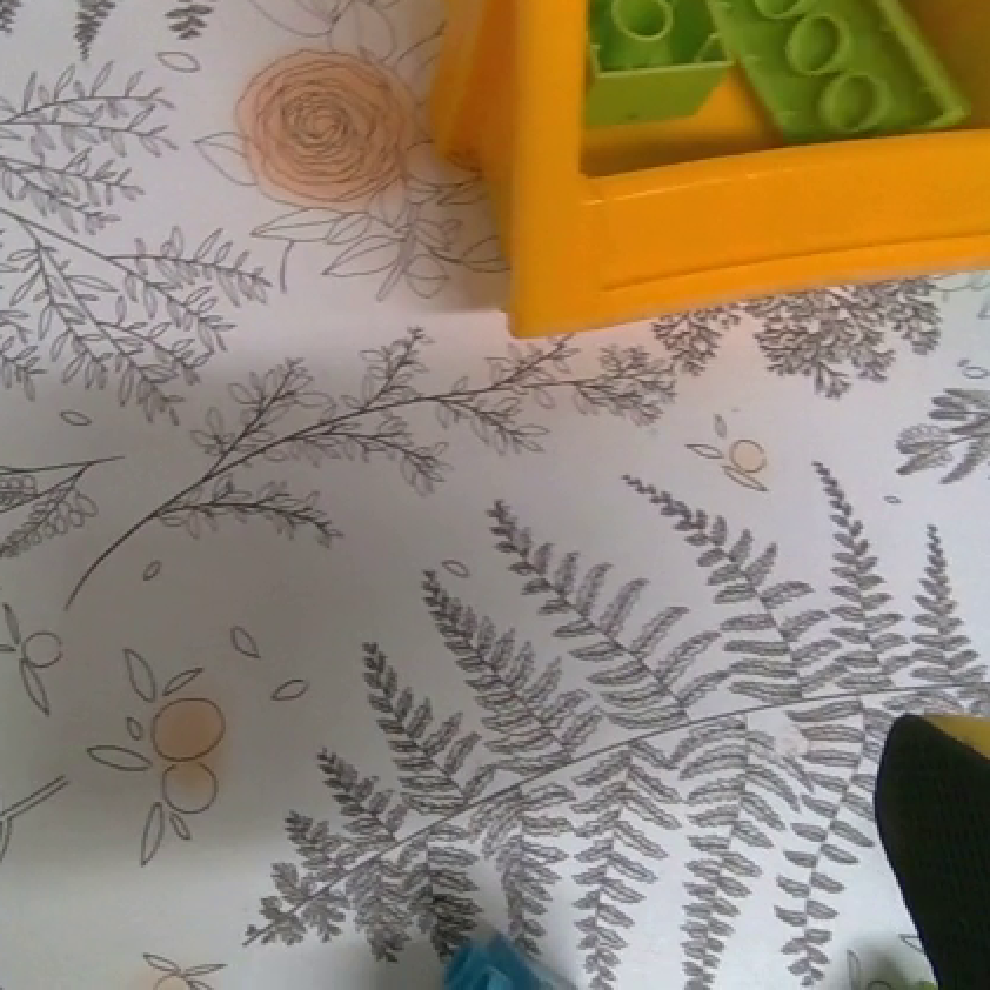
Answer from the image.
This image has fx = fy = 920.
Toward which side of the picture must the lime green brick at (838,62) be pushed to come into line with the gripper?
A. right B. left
B
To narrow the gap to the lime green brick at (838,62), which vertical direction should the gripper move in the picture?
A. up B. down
A
